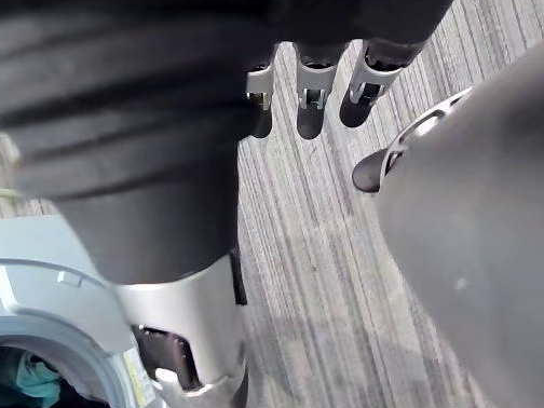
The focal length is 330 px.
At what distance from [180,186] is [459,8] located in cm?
64.6

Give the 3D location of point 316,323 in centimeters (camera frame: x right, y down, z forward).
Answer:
(8.7, 23.5, 64.1)

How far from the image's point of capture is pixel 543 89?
0.275 feet

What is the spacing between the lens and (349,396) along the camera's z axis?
626mm

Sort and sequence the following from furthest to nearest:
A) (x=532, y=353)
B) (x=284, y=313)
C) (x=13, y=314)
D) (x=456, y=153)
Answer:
1. (x=284, y=313)
2. (x=13, y=314)
3. (x=456, y=153)
4. (x=532, y=353)

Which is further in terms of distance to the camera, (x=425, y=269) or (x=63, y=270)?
(x=63, y=270)

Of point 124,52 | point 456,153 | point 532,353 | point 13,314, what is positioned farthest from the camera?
point 13,314

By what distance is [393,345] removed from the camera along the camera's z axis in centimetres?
59.4

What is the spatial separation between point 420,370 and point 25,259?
2.085ft

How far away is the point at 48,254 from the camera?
0.41m

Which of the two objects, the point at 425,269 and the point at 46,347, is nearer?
the point at 425,269

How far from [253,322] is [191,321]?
67.0cm

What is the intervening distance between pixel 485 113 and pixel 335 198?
517 mm

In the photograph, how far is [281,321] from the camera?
2.190 feet

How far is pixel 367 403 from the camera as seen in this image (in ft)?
2.02

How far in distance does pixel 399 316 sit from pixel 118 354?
0.47m

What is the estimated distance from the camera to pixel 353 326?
0.62 m

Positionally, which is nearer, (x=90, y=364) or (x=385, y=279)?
(x=90, y=364)

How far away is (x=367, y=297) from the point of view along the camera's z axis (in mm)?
605

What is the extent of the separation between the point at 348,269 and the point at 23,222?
1.693 feet

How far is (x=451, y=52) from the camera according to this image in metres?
0.54

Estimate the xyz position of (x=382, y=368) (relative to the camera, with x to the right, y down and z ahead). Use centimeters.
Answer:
(20.3, 30.3, 60.1)

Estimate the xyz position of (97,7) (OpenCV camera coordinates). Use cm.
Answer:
(-2.1, -2.3, 3.9)
